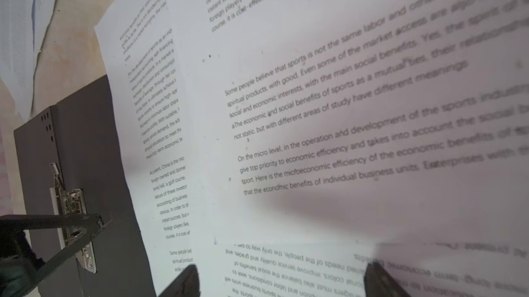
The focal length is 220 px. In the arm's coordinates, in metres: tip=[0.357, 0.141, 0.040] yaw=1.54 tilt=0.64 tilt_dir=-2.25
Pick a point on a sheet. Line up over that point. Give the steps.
Sheet: at (389, 95)
Where the gripper would land: (306, 245)
Gap right in the image ≈ 0.038 m
Gap up in the image ≈ 0.073 m
Image right, in the arm's axes = (cos(yaw), sin(yaw)) = (cos(1.54), sin(1.54)) = (0.031, 1.000)
Image up, in the arm's axes = (-sin(yaw), cos(yaw)) = (-1.000, 0.031)
Move = gap right * image right + gap up * image up = 0.038 * (0.031, 1.000) + 0.073 * (-1.000, 0.031) = (-0.072, 0.040) m
Target = tip + move = (0.357, 0.141) + (-0.072, 0.040) = (0.285, 0.181) m
Distance to move = sqrt((-0.072)^2 + 0.040^2) = 0.082 m
Lined up to begin with (within 0.02 m)? 0.082 >= 0.02, so no
